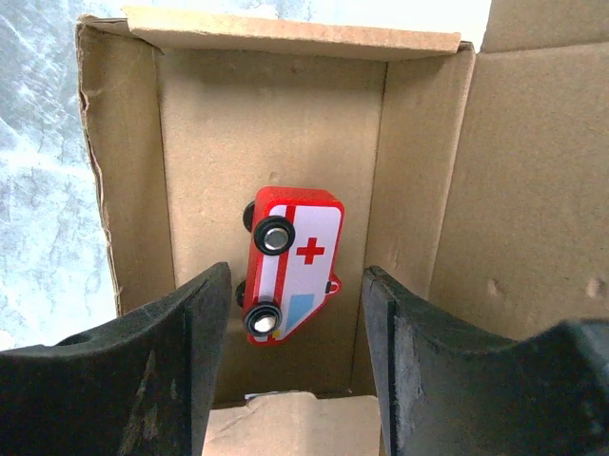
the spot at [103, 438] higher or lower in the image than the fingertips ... lower
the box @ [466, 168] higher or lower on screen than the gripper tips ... higher
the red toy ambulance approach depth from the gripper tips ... 1 cm
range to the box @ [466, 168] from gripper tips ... 7 cm
